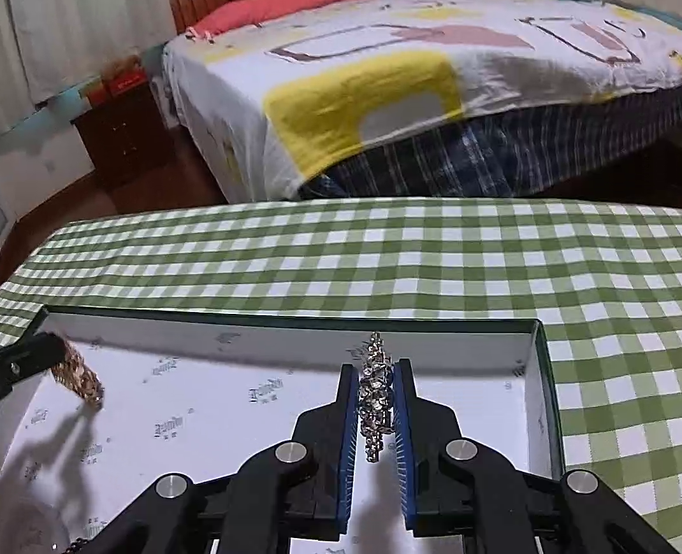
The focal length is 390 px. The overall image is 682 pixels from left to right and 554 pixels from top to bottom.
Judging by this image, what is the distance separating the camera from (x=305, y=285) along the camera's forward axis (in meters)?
0.26

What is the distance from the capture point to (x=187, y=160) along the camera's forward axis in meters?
1.84

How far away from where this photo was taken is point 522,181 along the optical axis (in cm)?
47.8

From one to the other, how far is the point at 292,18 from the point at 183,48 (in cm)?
51.0

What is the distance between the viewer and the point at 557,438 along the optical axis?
0.356 feet

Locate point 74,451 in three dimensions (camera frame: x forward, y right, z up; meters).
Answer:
(0.178, -0.163, -0.103)

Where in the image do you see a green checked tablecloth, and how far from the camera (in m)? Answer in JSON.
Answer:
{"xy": [658, 311], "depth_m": 0.174}

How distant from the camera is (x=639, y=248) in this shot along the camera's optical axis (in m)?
0.22

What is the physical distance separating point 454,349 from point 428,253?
0.370ft

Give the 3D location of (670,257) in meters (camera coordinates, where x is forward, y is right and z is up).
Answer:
(0.206, 0.235, 0.015)

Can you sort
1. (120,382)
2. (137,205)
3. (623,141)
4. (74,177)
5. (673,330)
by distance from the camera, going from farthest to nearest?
(74,177) → (137,205) → (623,141) → (120,382) → (673,330)

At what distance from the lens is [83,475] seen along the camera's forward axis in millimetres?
165

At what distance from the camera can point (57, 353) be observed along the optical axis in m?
0.17

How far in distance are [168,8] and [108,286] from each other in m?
2.10

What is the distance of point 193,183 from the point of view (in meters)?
1.61

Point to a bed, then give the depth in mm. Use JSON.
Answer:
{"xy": [435, 69], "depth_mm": 370}

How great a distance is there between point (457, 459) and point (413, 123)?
0.38 m

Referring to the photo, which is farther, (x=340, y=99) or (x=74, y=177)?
(x=74, y=177)

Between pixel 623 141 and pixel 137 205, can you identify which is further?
pixel 137 205

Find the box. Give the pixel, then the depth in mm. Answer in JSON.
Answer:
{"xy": [537, 362], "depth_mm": 140}
